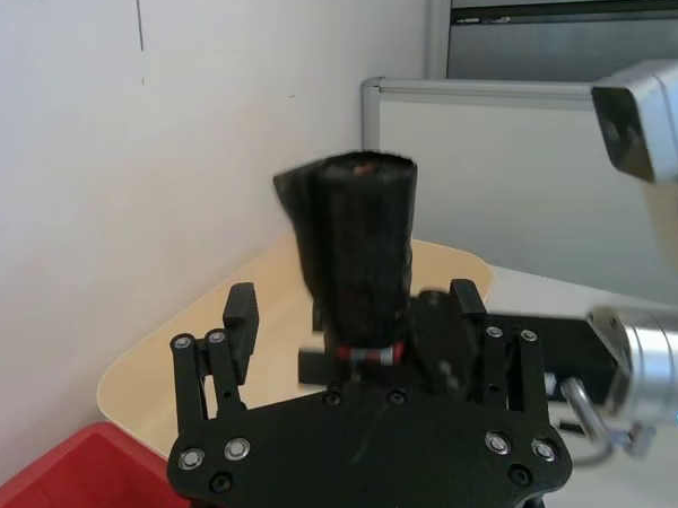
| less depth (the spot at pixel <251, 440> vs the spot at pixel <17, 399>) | the spot at pixel <251, 440> |
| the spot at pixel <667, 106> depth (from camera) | 179 mm |
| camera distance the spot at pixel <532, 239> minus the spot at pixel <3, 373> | 327 mm |
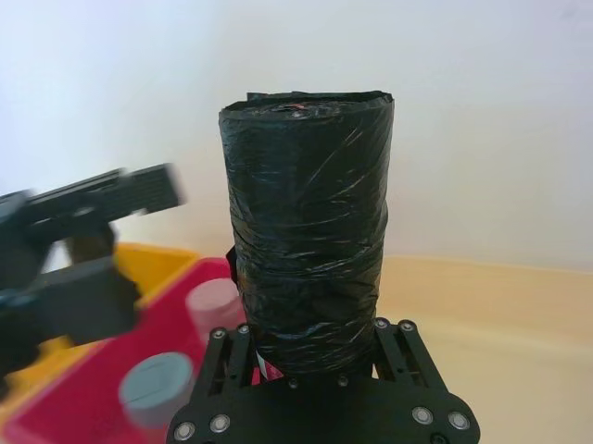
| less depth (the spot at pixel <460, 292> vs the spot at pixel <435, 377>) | the spot at pixel <435, 377> |
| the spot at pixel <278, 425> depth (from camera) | 98 mm |
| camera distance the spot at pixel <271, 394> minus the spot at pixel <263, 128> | 32 mm |
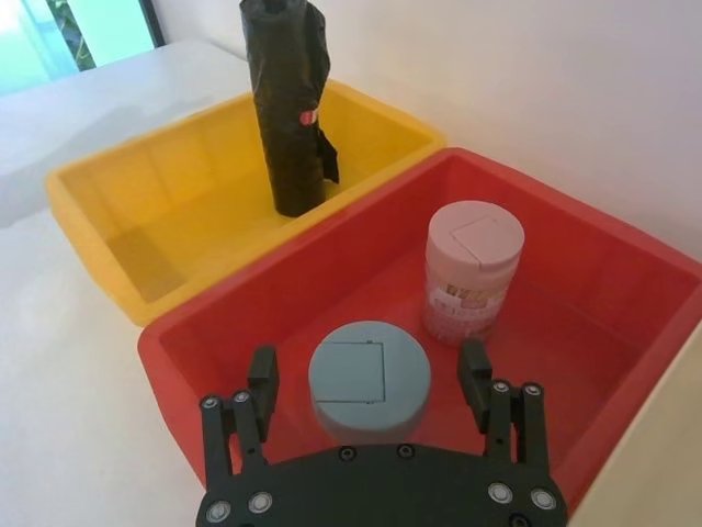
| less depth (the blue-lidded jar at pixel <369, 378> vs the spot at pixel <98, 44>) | the blue-lidded jar at pixel <369, 378> |
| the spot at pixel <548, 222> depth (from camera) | 262 mm |
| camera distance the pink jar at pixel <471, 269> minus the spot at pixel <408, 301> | -82 mm |
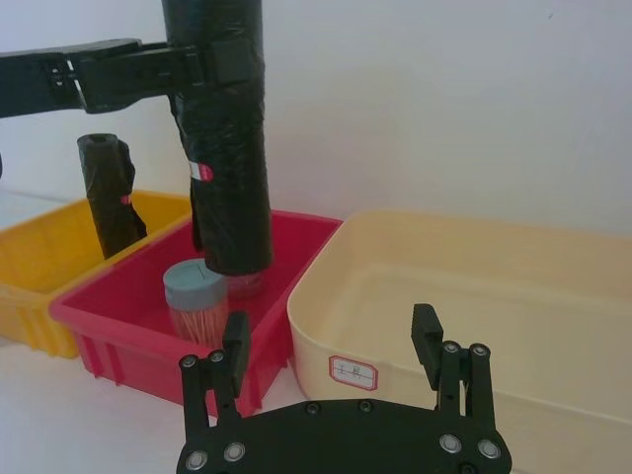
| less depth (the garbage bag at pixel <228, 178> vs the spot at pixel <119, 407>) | the garbage bag at pixel <228, 178> |
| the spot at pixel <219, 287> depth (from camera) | 308 mm |
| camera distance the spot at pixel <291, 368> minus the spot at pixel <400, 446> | 228 mm |
